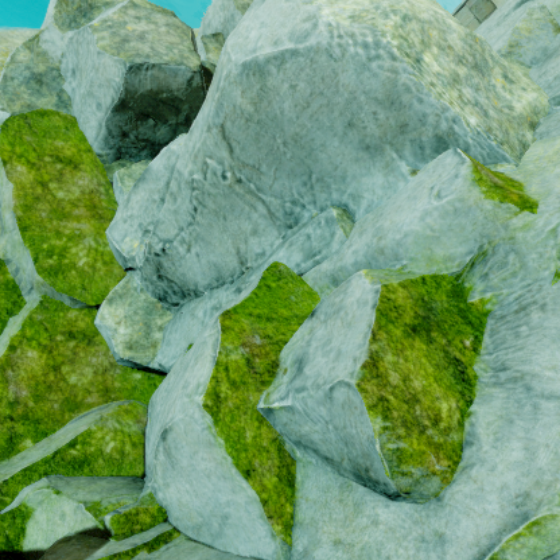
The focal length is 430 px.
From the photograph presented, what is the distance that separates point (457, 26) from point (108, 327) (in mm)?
5581

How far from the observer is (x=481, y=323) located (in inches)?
131

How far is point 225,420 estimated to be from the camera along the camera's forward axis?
3227 millimetres

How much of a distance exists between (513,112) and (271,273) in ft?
9.08

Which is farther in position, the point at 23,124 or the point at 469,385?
the point at 23,124

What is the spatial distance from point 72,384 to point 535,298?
5.83m

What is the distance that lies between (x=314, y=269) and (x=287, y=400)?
164 centimetres

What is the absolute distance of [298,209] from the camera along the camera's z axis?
15.9ft

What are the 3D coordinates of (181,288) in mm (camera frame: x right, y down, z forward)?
(-1431, 168, 6290)

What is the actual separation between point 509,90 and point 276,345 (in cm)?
346

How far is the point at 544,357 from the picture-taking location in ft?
8.94

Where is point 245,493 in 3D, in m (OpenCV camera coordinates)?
(-0.27, 1.66, 3.14)

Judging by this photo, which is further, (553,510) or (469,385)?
(469,385)

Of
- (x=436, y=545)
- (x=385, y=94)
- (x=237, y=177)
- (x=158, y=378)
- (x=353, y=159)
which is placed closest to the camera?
(x=436, y=545)

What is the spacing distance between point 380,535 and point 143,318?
16.0ft

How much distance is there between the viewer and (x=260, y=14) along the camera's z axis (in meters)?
4.19

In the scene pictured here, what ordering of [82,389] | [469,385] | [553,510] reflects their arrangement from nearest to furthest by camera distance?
1. [553,510]
2. [469,385]
3. [82,389]

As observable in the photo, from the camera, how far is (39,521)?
13.7 ft

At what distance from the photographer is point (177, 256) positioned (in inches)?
237

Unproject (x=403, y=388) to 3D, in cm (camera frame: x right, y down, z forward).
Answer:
(80, 71, 271)

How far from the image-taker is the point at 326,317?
370 centimetres

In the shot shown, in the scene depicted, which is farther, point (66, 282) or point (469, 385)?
point (66, 282)

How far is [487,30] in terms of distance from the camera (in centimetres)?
961
